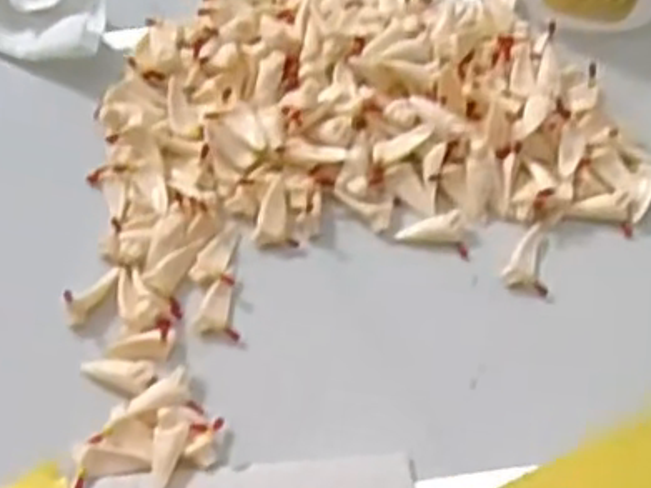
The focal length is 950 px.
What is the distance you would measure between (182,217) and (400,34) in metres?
0.07

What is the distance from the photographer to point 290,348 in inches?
8.15

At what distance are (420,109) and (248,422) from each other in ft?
0.27

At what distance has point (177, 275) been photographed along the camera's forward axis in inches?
8.23

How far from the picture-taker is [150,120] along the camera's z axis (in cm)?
22.4

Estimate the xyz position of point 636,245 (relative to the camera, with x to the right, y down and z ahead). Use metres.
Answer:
(0.071, 0.001, 0.225)

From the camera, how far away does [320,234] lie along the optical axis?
22.0 centimetres

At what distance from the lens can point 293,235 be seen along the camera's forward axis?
0.715 feet

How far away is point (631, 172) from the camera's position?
229 mm

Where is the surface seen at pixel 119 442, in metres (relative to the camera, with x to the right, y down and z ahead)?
(-0.043, 0.041, 0.191)

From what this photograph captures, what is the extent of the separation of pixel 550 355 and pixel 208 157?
8.8 centimetres

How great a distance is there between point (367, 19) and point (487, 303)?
7.8cm

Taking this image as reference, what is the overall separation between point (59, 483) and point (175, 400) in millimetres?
29

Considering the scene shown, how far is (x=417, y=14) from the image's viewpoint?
246mm

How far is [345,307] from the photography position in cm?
21.3

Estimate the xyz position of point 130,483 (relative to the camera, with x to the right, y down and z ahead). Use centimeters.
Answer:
(-4.0, 4.9, 18.8)

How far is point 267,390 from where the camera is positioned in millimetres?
201
